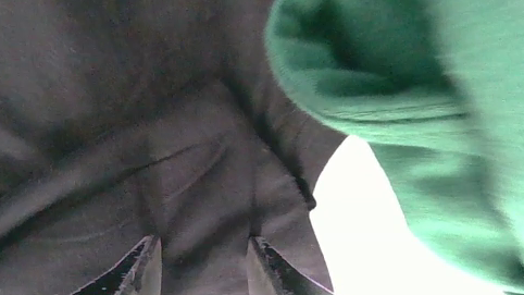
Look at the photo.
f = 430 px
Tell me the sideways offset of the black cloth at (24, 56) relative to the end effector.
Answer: left 5.1 centimeters
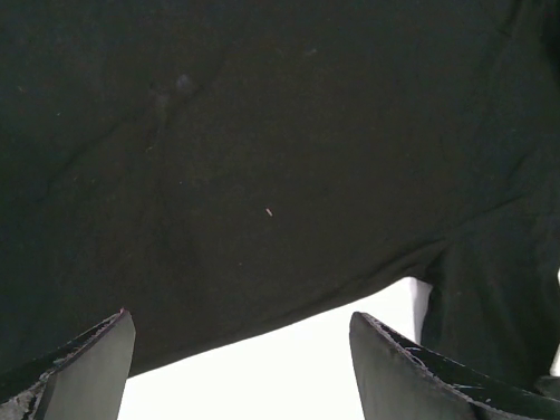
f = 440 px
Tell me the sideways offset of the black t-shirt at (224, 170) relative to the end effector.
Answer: left 1.4 centimeters
